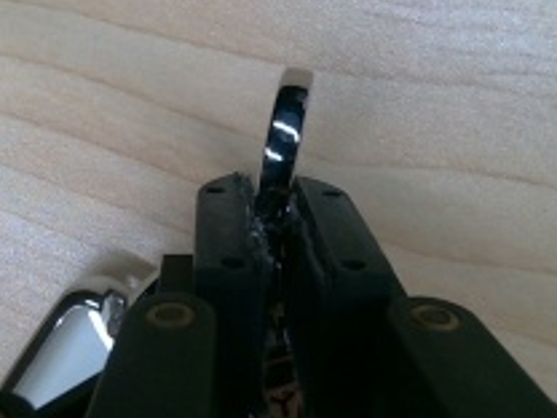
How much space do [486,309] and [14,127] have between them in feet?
0.320

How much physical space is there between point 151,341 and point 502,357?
0.040 meters

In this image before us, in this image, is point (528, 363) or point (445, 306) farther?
point (528, 363)

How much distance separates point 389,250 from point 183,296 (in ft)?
0.169

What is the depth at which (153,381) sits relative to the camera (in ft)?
0.199

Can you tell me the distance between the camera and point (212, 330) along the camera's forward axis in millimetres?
70

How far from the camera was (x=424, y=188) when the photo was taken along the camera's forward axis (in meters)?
0.114

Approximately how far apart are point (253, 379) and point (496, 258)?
0.059m

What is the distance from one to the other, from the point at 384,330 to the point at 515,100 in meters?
0.060

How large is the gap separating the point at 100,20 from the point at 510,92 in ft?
0.254

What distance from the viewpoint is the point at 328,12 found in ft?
0.356

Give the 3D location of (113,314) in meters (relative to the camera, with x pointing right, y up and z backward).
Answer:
(-0.028, -0.018, -0.097)

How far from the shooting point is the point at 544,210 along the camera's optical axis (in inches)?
4.57

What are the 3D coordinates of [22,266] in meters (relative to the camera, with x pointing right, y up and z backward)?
(-0.050, -0.011, -0.110)

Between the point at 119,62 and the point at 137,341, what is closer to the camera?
the point at 137,341

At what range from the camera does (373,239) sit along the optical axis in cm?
8.2

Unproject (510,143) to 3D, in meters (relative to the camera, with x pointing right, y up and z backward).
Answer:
(0.043, 0.012, -0.114)

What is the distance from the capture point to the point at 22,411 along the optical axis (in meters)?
0.059

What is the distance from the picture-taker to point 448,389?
6.2 cm

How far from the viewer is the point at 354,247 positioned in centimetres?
8.0

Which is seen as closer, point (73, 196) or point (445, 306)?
point (445, 306)
